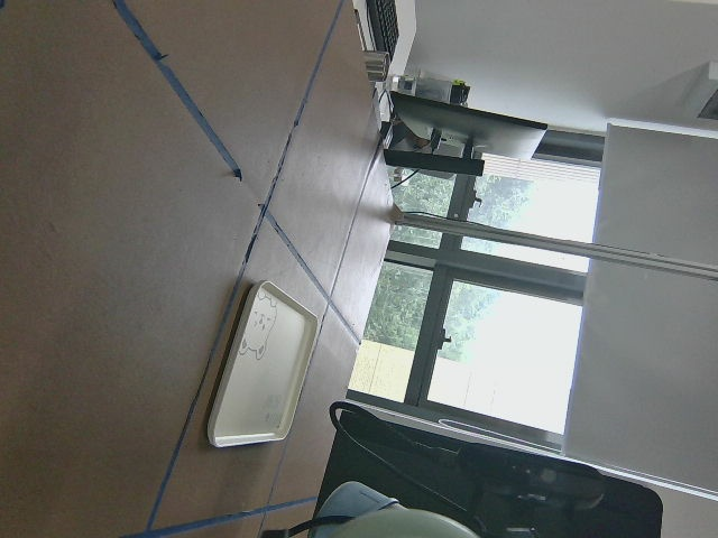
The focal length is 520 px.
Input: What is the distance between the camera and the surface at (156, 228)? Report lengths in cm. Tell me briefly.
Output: It's about 47.1 centimetres away.
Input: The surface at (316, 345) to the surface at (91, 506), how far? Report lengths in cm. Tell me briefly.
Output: They're about 59.7 centimetres apart.
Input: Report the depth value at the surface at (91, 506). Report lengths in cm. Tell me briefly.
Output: 45.6 centimetres from the camera.
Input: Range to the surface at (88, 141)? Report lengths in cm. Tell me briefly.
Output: I'd say 37.5 centimetres.
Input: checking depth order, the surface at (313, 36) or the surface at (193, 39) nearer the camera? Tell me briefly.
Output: The surface at (193, 39).
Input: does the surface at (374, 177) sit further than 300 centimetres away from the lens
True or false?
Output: False
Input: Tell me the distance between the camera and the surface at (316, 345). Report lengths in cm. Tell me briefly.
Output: 103.0 centimetres or so.
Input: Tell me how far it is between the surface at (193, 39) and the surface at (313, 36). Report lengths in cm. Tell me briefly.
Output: My estimate is 29.5 centimetres.
